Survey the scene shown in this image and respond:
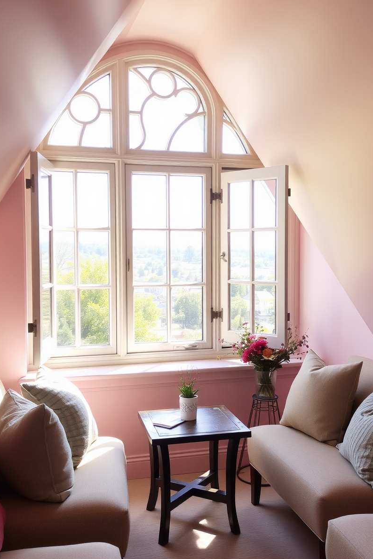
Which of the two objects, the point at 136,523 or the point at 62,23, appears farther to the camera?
the point at 136,523

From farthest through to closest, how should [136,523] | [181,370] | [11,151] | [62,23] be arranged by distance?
[181,370] > [136,523] > [11,151] > [62,23]

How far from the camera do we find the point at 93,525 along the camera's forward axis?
7.26 ft

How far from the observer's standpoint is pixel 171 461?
371 centimetres

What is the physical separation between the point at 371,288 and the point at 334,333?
2.51 feet

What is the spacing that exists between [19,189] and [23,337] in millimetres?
953

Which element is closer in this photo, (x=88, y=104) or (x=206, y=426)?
(x=206, y=426)

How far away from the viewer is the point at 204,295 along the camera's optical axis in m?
4.13

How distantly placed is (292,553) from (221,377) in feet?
4.50

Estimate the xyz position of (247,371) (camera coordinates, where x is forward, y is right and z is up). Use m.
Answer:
(3.90, 0.45, -0.68)

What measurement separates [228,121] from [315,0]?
185cm

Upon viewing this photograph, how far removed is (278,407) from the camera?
12.7 ft

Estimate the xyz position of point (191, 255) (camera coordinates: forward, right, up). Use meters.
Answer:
(4.11, 0.04, 0.18)

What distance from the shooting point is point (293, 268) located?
4.23 m

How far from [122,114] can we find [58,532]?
9.41ft

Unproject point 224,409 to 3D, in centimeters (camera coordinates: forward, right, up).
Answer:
(336, 24, -83)

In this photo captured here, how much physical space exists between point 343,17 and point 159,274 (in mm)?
2276

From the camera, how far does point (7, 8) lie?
138cm

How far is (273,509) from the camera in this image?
3.20 metres

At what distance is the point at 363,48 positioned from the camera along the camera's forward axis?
2.16 meters

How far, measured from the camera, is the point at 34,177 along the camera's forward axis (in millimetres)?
3094

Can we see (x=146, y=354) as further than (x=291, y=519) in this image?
Yes

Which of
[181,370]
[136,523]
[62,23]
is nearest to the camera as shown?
[62,23]
